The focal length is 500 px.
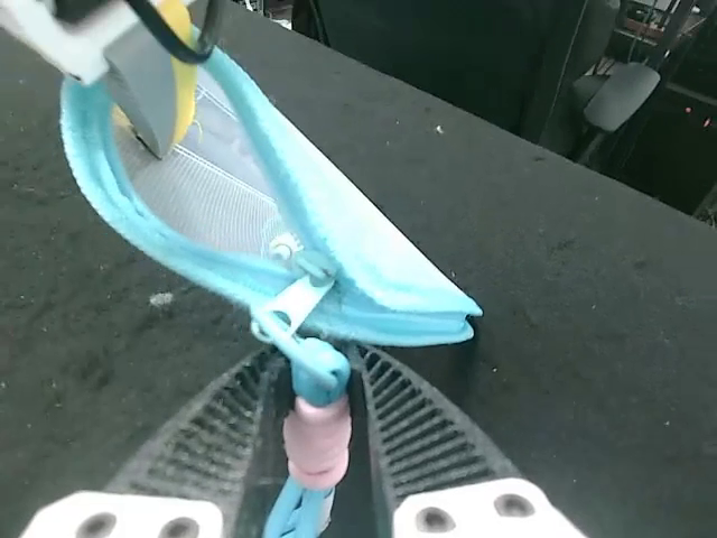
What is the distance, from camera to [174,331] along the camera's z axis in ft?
0.870

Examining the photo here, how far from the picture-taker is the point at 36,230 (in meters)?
0.301

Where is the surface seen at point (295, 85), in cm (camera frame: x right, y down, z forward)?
(-6.8, -16.6, 45.8)

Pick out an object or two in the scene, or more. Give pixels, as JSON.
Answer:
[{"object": "slider", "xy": [300, 272]}]

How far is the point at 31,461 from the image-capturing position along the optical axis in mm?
212

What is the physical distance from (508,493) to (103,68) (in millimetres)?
124

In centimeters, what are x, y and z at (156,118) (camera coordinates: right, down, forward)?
(-6.2, -4.4, 14.7)

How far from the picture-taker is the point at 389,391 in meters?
0.108

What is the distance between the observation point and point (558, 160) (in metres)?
0.424

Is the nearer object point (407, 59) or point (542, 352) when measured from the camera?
point (542, 352)

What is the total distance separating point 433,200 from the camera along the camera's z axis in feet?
1.207

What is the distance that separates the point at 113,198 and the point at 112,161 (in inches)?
0.48

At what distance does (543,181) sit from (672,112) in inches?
49.24

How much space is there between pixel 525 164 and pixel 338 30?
1.424ft

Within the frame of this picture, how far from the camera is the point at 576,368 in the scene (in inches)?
11.01

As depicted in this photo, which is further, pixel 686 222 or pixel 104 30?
pixel 686 222

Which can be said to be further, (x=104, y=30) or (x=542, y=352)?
(x=542, y=352)

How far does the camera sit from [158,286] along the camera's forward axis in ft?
0.933
